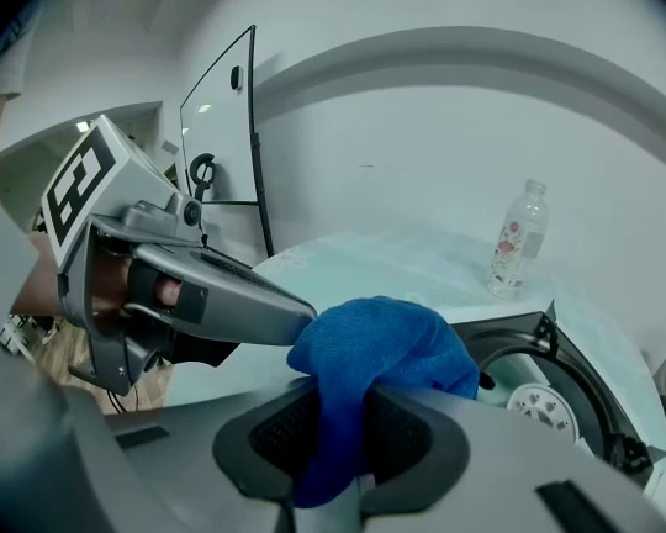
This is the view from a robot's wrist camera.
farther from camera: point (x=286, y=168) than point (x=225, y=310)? yes
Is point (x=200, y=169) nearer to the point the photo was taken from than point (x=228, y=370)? no
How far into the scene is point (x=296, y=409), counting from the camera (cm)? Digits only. 6.7
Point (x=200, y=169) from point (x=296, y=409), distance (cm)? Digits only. 129.5
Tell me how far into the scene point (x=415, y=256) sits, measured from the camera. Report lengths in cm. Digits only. 47.0
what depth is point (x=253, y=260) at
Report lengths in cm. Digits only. 173.2
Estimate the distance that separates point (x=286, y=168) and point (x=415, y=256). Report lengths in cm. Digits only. 96.4
